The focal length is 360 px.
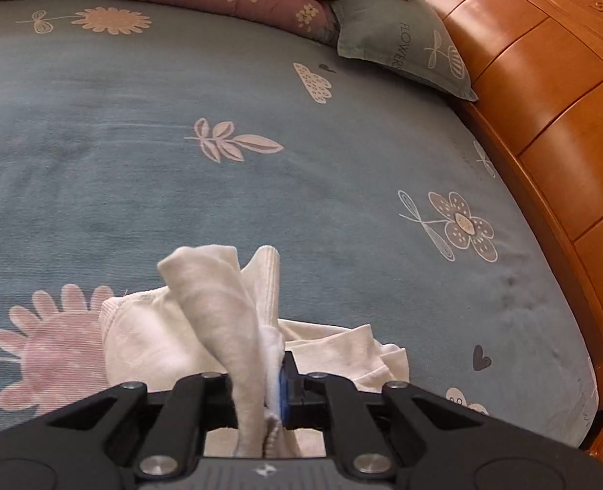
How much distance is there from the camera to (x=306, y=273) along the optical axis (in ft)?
1.191

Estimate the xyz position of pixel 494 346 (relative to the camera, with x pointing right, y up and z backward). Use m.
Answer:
(0.271, -0.133, -0.439)

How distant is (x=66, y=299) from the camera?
24.1 centimetres

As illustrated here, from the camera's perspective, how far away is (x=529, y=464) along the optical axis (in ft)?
0.169

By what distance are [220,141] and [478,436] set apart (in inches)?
16.38

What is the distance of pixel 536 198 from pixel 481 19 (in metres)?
0.589

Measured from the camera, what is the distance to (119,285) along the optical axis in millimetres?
270

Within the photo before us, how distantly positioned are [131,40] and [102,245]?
1.351ft

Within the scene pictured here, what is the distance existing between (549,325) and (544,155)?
0.431 metres

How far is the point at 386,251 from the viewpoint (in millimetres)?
439

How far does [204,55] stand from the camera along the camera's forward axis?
0.535m

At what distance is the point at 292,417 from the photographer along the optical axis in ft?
0.313

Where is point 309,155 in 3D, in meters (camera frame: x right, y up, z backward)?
(0.012, 0.120, -0.480)

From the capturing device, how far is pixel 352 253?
0.408 metres

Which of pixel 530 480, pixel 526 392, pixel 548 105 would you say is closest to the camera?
pixel 530 480

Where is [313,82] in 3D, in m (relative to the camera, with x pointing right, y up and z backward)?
(0.027, 0.301, -0.626)

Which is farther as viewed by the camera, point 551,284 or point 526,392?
point 551,284

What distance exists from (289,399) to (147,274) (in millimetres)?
229

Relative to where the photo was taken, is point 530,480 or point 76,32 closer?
point 530,480

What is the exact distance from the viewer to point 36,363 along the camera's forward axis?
201mm

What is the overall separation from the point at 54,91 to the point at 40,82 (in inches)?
1.32

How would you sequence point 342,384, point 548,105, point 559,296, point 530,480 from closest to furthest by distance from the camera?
point 530,480 → point 342,384 → point 559,296 → point 548,105

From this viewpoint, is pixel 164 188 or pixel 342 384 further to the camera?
pixel 164 188
